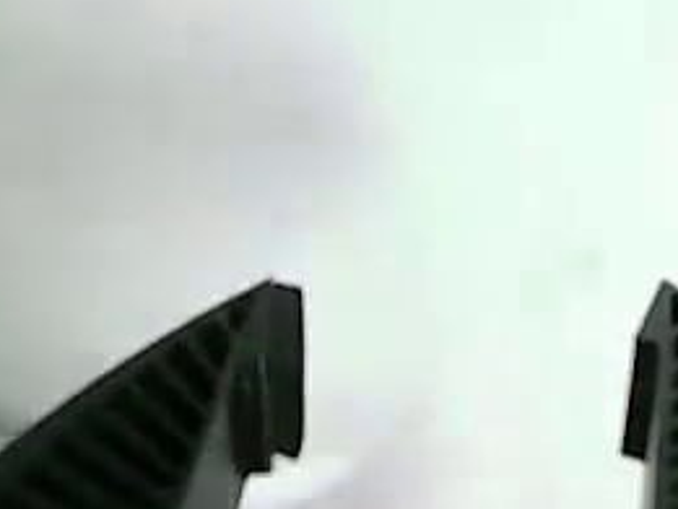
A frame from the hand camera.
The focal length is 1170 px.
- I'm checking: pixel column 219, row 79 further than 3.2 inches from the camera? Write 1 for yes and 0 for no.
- 1
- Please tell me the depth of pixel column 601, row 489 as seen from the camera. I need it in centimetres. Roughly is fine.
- The depth is 20 centimetres.
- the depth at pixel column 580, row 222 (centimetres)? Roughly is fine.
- Maybe 19 centimetres.
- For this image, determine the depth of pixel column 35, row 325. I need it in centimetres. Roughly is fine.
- 21 centimetres or so.
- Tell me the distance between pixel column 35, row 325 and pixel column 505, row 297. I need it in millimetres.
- My estimate is 85 millimetres.
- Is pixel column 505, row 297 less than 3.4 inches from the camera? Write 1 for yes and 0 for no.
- 0
